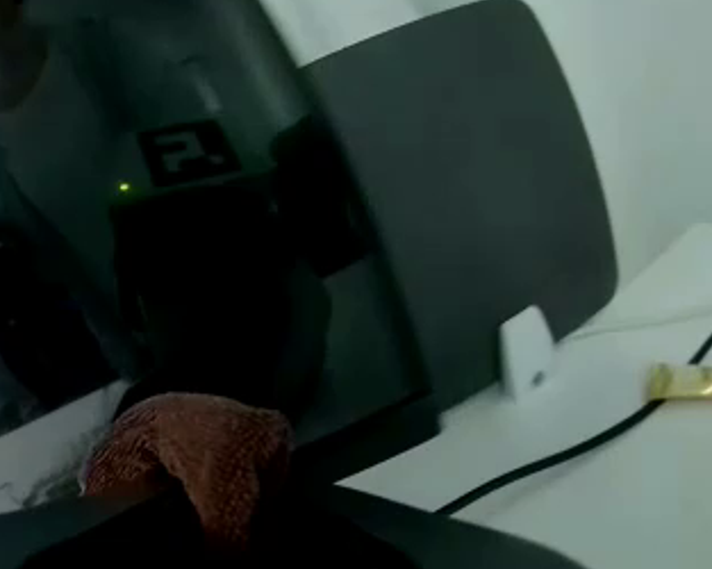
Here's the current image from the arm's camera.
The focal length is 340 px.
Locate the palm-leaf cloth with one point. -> I don't see the palm-leaf cloth anywhere in the frame.
